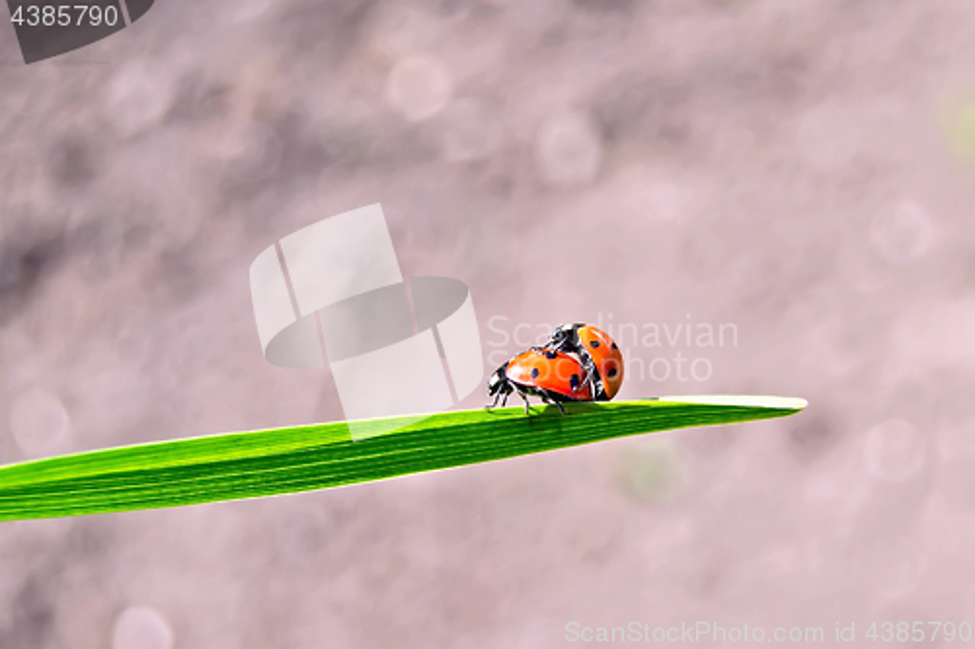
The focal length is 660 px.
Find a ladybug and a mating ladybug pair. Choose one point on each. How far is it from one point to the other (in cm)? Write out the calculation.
Ladybug: pixel (541, 379), depth ~ 4.6 cm
Mating ladybug pair: pixel (562, 369), depth ~ 4.7 cm
Offset in the image plane ~ 0.2 cm
Depth offset = 4.7 - 4.6 = 0.1 cm
Total distance = sqrt(offset in the image plane**2 + depth offset**2) = sqrt(0.2**2 + 0.1**2) = 0.2 cm
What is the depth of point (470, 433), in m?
0.036
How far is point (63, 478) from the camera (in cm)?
3.3
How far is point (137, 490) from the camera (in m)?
0.034
